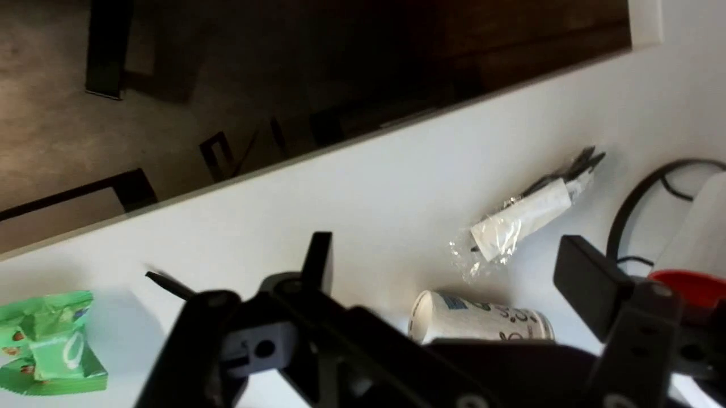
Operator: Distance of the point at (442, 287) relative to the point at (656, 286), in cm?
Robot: 33.1 centimetres
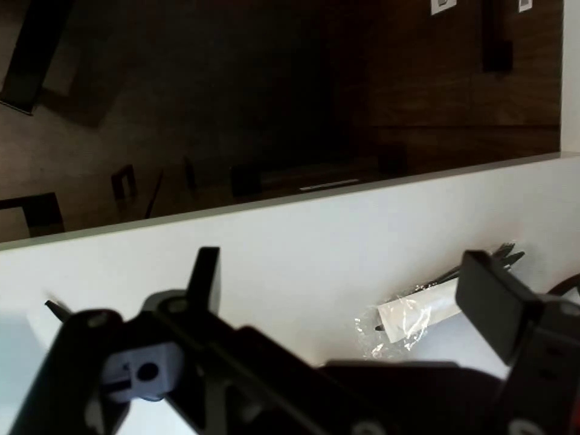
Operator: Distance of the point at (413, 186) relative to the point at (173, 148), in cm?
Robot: 92.1 centimetres
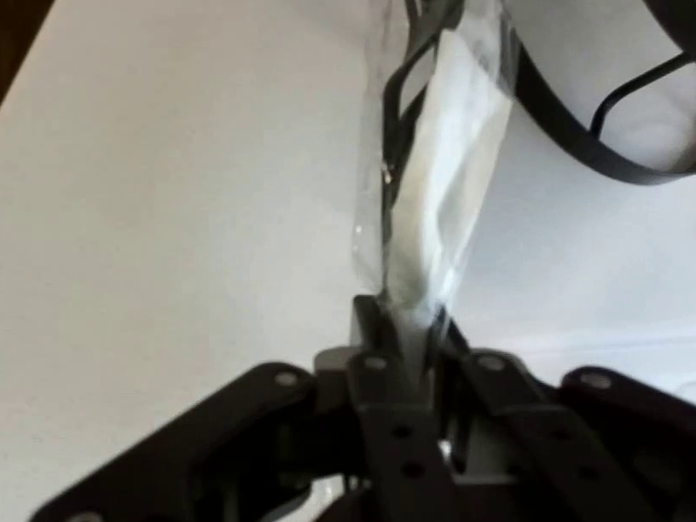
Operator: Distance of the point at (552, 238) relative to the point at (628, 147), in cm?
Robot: 7.1 centimetres
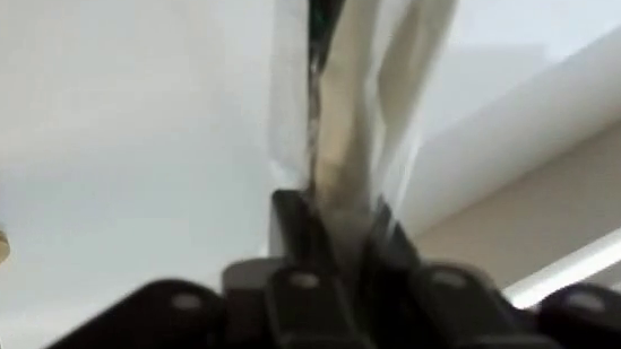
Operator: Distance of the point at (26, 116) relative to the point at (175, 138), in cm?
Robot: 13.9 centimetres
